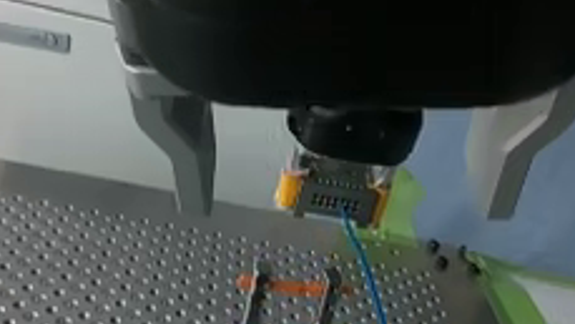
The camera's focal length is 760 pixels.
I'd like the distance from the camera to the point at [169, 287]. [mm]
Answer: 536 mm
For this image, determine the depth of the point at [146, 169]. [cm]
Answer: 115 cm
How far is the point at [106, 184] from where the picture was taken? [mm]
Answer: 657 mm
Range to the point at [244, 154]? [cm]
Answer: 114 cm
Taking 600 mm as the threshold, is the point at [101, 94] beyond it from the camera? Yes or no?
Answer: yes
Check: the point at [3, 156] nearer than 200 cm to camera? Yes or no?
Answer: yes
